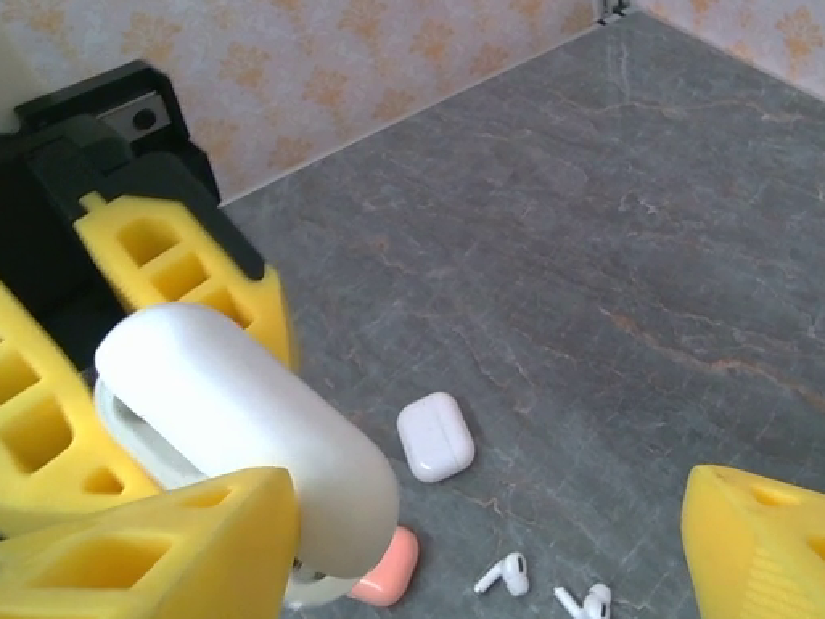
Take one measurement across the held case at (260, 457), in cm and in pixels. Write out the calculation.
Physical size ≈ 5.9 cm
Edges: (124, 324), (372, 565)
Apparent size = √((372 − 124)² + (565 − 324)²) = 346 px
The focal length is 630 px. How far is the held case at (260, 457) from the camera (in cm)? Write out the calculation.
Distance from the camera = focal length × physical size / apparent size = 630 × 5.9 / 346 = 10.7 cm
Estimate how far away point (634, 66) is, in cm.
70.8
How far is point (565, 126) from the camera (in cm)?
65.6
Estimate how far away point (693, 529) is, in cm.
9.0
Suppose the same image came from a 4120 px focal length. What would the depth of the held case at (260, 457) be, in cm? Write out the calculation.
Distance from the camera = focal length × physical size / apparent size = 4120 × 5.9 / 346 = 70.3 cm
